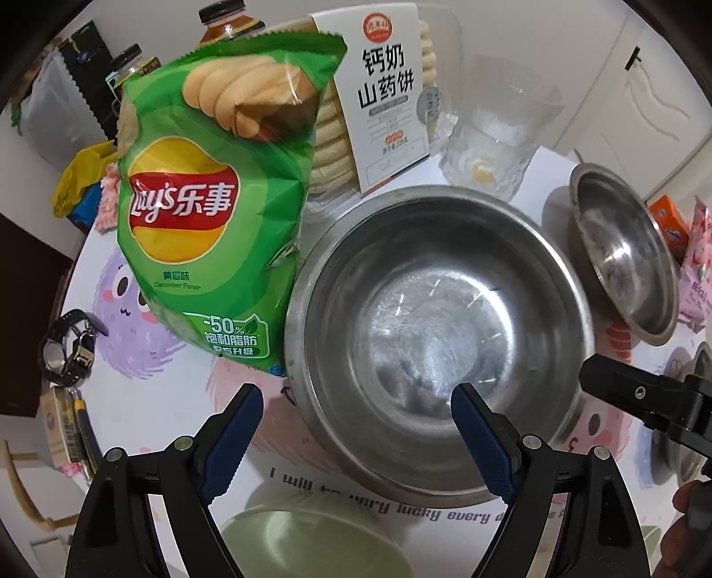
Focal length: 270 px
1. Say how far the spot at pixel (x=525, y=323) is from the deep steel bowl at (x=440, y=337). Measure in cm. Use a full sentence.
The real-world distance between the spot at pixel (x=525, y=323) and the deep steel bowl at (x=440, y=337) is approximately 6.5 centimeters.
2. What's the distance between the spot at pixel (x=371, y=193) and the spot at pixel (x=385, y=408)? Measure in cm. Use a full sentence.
The straight-line distance between the spot at pixel (x=371, y=193) and the spot at pixel (x=385, y=408) is 16.8 centimeters.
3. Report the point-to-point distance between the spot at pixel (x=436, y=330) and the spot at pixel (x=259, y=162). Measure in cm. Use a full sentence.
The spot at pixel (x=436, y=330) and the spot at pixel (x=259, y=162) sit about 15.0 centimeters from each other.
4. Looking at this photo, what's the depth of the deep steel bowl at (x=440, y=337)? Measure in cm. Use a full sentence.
The camera sees the deep steel bowl at (x=440, y=337) at a depth of 18.3 centimeters.
